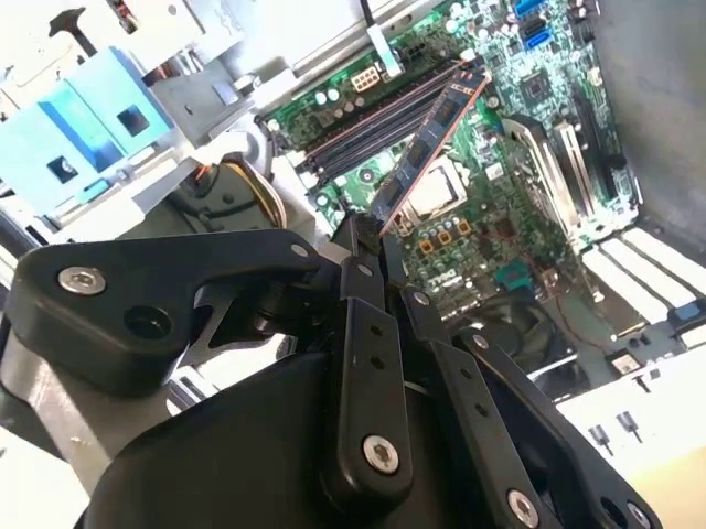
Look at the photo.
**Question:** Which object lies further away from the lens, the motherboard located at column 519, row 132 or the ram located at column 436, row 132?
Options: the motherboard | the ram
**Answer:** the motherboard

**Question:** Is the spot at column 380, row 457 or is the spot at column 511, row 158 the farther one from the camera?
Options: the spot at column 380, row 457 | the spot at column 511, row 158
**Answer:** the spot at column 511, row 158

**Question:** I wonder if the spot at column 628, row 127 is further away from the camera than the spot at column 21, row 334.
Options: No | Yes
**Answer:** Yes

**Question:** What is the distance between the camera and the spot at column 591, row 225?
Options: 65.7 centimetres | 39.4 centimetres | 23.7 centimetres
**Answer:** 39.4 centimetres

**Question:** i need the depth for the spot at column 331, row 479
Options: 2.8 centimetres | 6.0 centimetres
**Answer:** 6.0 centimetres

**Question:** Tell me how far into the scene the spot at column 183, row 284 sits, measured from the camera.
Options: 12.2 centimetres | 8.0 centimetres | 18.7 centimetres
**Answer:** 8.0 centimetres

